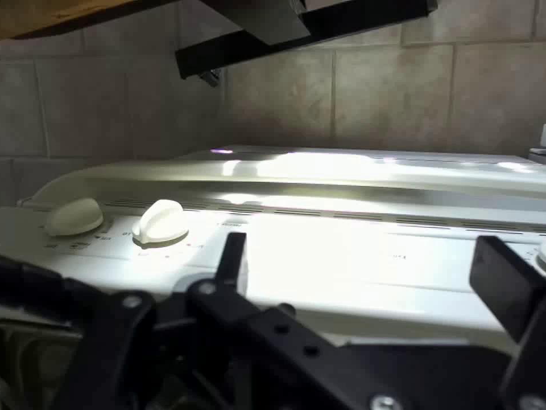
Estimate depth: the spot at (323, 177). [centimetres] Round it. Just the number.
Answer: 43
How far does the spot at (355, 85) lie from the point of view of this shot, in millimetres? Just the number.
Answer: 808
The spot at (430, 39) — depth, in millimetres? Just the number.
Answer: 764
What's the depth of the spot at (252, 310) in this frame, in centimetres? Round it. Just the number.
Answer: 10
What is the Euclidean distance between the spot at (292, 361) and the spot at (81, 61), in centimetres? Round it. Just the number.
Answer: 99
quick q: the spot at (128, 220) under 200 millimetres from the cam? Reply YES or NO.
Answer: NO
